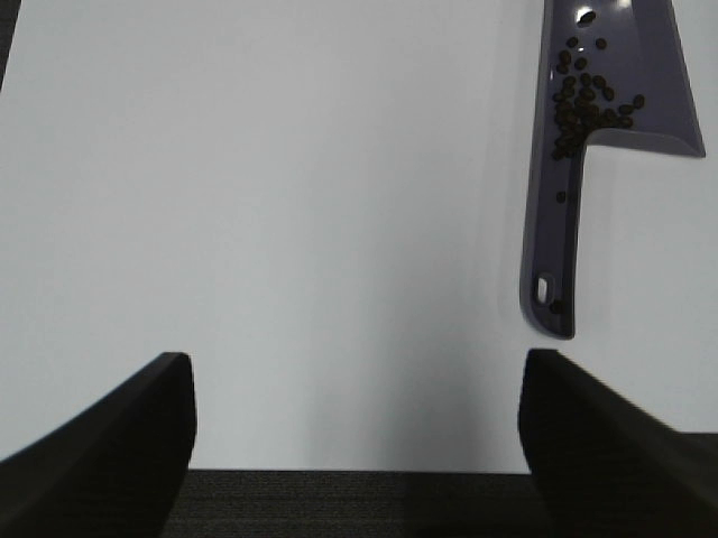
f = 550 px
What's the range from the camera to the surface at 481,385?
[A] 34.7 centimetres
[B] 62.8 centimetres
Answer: [A]
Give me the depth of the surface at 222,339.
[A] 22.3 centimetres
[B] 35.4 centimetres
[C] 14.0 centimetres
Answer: [B]
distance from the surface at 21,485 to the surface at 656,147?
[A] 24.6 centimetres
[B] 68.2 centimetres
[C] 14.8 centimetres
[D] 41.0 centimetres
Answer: [D]
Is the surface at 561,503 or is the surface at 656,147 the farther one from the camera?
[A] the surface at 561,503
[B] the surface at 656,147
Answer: [B]
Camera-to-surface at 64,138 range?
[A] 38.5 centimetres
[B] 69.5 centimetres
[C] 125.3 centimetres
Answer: [A]
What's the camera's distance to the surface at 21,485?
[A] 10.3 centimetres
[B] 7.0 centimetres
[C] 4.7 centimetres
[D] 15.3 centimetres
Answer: [B]
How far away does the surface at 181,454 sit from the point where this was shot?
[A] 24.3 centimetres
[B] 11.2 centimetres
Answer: [B]
